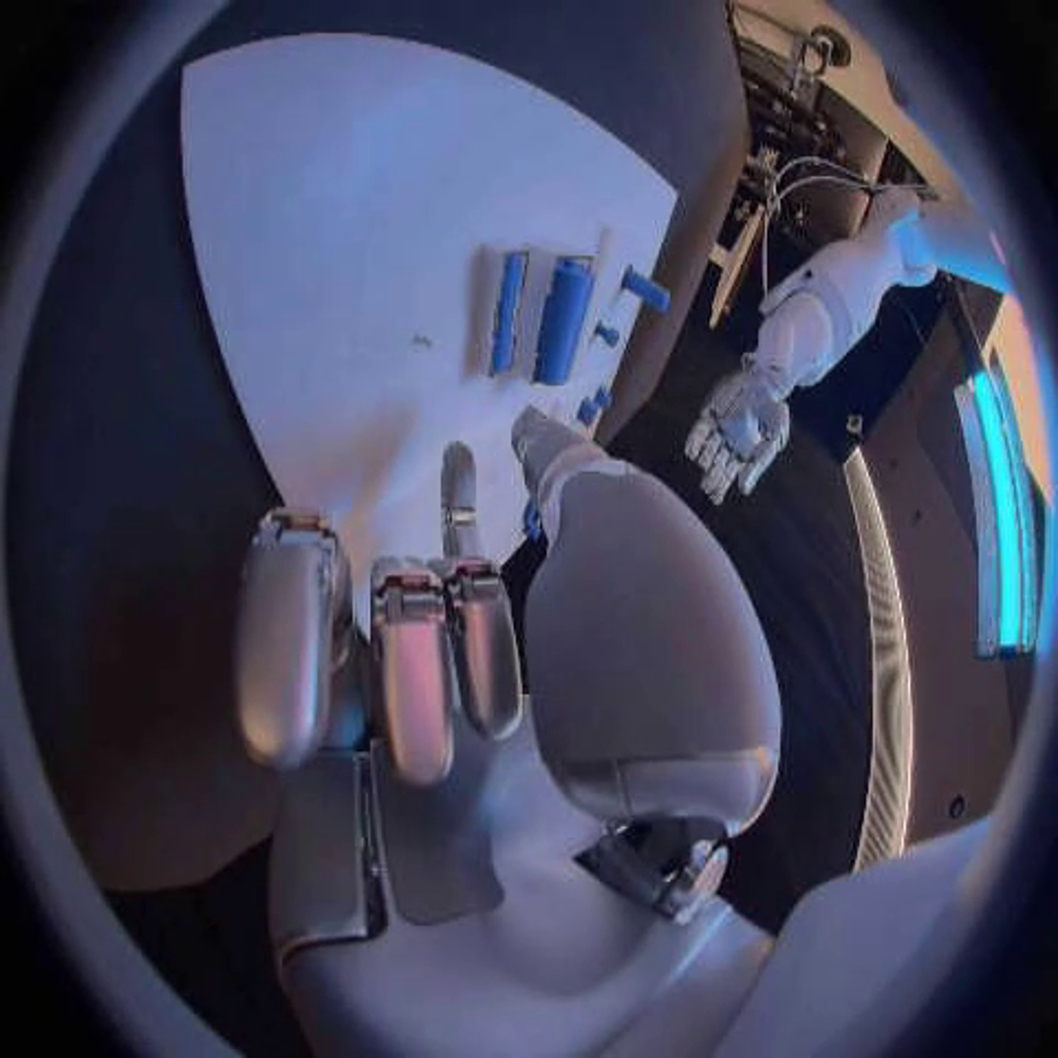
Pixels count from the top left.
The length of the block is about 0.066 m.
